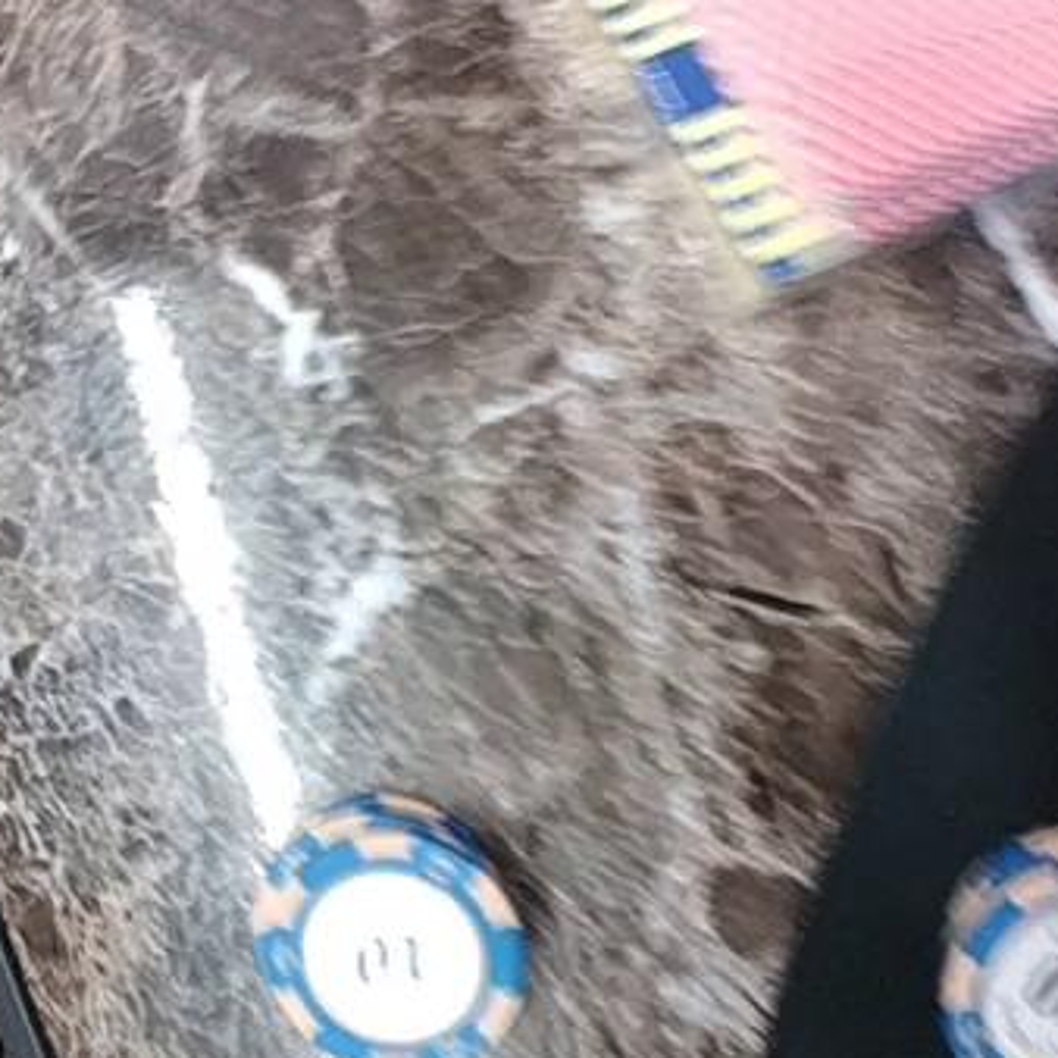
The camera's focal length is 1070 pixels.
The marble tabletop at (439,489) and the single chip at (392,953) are three inches apart.
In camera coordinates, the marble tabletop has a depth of six inches.
